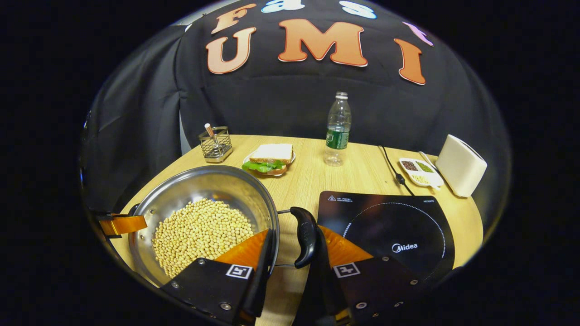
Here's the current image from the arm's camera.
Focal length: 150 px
the induction cooktop at x=389, y=226 distance to camera (metres): 0.165
lens-to-surface at x=253, y=73 distance (metres): 0.474
the table at x=317, y=176 z-depth (metres): 0.368
the surface at x=372, y=150 observed depth (metres): 0.490
the surface at x=367, y=158 depth estimate (metres): 0.437
est. distance the table at x=317, y=176 to the induction cooktop at x=389, y=226 (metres): 0.231
the surface at x=303, y=262 depth from viewpoint (metres): 0.092
closer to camera (the surface at x=300, y=150 vs the surface at x=335, y=243): surface at x=335, y=243
